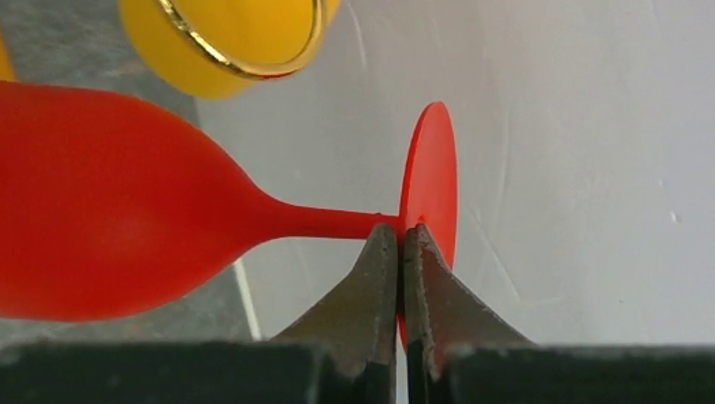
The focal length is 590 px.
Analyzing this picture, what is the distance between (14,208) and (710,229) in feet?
1.109

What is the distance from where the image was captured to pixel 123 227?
0.585ft

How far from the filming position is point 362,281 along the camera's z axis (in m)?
0.104

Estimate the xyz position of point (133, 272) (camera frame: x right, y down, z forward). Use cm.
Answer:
(-6.6, 2.1, 18.3)

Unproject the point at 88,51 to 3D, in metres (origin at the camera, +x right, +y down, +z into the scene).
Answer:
(-0.208, -0.118, 0.470)

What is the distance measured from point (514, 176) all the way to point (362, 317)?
331 millimetres

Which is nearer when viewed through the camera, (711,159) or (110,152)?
(110,152)

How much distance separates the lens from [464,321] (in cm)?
8.5

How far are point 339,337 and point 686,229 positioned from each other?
32.2 centimetres

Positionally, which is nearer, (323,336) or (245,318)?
(323,336)

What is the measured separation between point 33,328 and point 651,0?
0.448m

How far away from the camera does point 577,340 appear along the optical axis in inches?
15.58

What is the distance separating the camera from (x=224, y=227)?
18.4 centimetres

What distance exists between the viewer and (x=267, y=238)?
0.617 feet

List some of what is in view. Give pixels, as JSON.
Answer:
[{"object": "red wine glass", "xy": [52, 199]}]

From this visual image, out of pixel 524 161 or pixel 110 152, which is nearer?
pixel 110 152

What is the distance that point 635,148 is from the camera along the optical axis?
34.4 centimetres

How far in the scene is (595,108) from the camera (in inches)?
13.94
